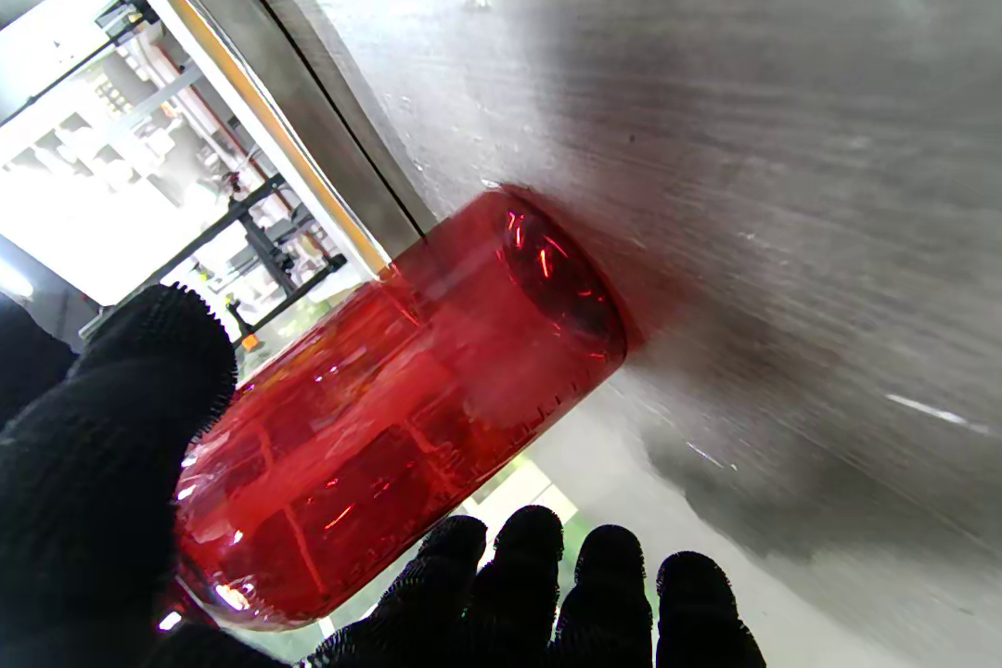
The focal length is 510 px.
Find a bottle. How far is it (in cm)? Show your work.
Location: (372, 425)
Edge pixels: (184, 584), (580, 250)
Size in pixels = √((580 - 184)² + (584 - 250)²) = 518 px
Physical size ≈ 10.5 cm
Distance from the camera = focal length × physical size / size in pixels = 510 × 10.5 / 518 = 10.3 cm
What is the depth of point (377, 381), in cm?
10.2
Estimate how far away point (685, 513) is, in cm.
18.1
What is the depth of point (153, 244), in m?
2.858
